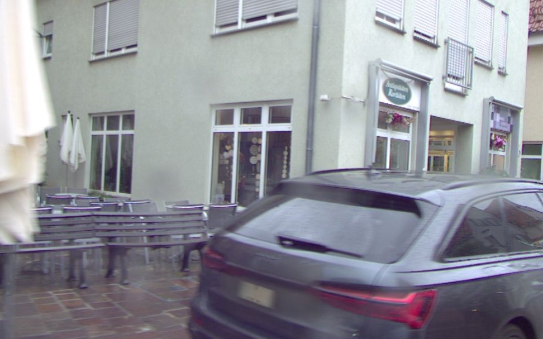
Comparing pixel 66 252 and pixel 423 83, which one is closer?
pixel 66 252

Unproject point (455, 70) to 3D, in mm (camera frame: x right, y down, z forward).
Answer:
(3947, -2064, 12378)

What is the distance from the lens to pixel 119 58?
44.2 ft

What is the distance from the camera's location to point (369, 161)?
9.57 m

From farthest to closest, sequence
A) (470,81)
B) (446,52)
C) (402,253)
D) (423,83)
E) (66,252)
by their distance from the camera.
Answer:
(470,81) > (446,52) > (423,83) > (66,252) > (402,253)

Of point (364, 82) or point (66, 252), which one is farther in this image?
point (364, 82)

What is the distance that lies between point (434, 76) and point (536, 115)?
29.5 ft

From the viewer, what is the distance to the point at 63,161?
14.3 m

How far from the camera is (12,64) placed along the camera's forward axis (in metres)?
2.29

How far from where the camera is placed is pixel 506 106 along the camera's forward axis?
46.0 feet

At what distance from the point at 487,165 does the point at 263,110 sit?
6.79m

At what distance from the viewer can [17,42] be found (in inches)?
91.1

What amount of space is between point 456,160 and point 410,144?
103 inches

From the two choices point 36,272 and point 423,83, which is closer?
point 36,272

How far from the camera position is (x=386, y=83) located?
10214mm

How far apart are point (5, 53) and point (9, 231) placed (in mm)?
745

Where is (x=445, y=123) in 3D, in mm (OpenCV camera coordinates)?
(3759, -956, 12400)

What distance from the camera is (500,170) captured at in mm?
14682

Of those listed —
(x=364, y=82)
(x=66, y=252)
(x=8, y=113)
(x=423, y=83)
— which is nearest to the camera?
(x=8, y=113)

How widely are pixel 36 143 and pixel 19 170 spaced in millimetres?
135

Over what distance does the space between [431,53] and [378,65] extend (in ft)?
6.88

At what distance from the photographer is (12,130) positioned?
7.35ft

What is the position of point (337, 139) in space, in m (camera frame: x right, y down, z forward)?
(1.06, -0.46, 9.11)
